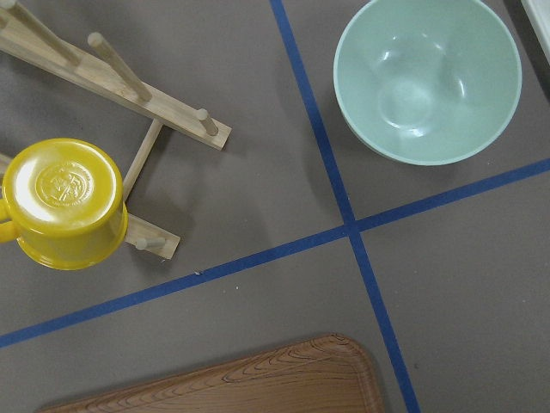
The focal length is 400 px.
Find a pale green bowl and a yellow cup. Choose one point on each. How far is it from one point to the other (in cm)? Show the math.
Pale green bowl: pixel (426, 78), depth ≈ 32.7 cm
Yellow cup: pixel (64, 204), depth ≈ 23.7 cm
Gap across the image ≈ 27.0 cm
Depth gap = 32.7 − 23.7 = 9.0 cm
Straight-line distance = √(gap across the image² + depth gap²) = √(27.0² + 9.0²) = 28.5 cm
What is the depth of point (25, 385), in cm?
33.8
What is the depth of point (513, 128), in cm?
33.5
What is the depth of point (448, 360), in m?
0.327
